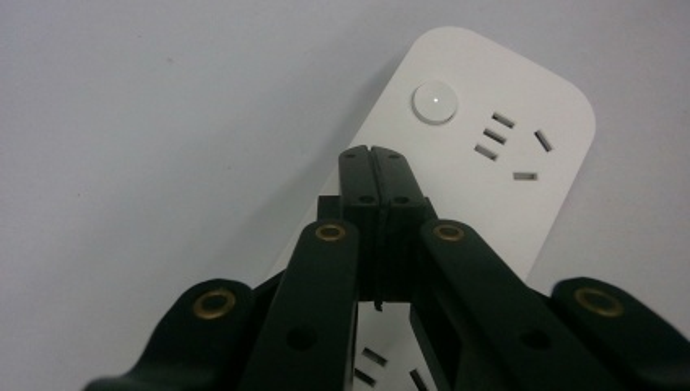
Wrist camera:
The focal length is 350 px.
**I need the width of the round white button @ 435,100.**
Just about 1.5 cm.

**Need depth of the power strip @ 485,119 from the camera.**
Roughly 11.8 cm from the viewpoint.

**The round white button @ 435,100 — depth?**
About 11.7 cm from the camera.

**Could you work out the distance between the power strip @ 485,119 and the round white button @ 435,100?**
Close to 1.8 cm.

